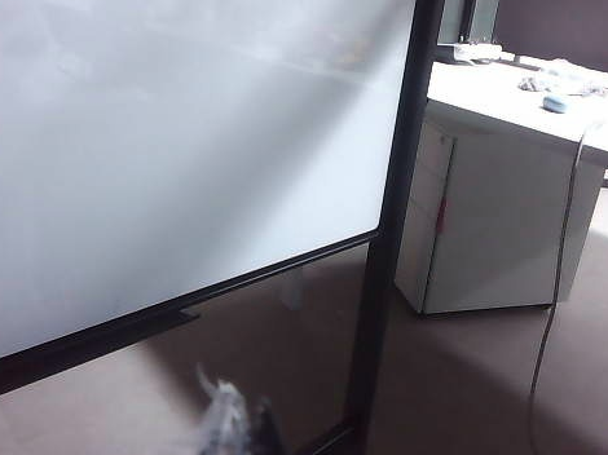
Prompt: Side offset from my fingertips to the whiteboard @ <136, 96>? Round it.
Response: 13 centimetres to the left

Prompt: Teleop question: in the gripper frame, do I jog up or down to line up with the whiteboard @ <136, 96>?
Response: Down

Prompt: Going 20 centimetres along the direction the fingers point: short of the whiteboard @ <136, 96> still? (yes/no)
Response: Yes

